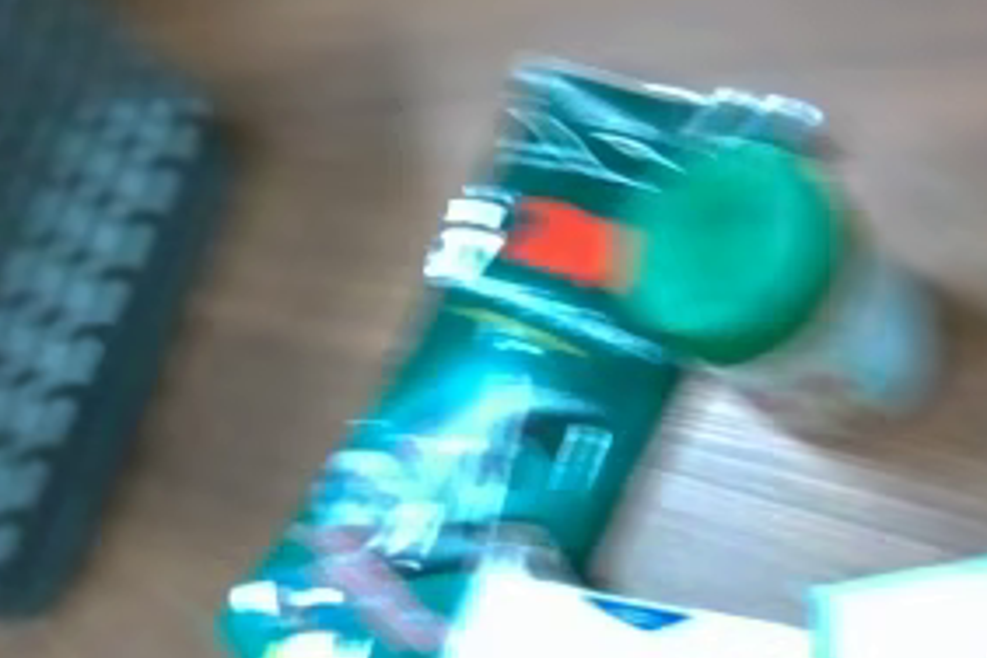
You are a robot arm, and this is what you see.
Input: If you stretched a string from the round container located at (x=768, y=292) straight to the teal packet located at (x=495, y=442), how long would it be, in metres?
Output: 0.151 m
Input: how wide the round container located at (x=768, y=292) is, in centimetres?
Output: 6.0 cm
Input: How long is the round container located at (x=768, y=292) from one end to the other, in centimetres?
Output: 11.0 cm
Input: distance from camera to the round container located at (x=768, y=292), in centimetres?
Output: 31.0 cm
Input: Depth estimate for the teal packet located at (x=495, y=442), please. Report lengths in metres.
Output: 0.432 m
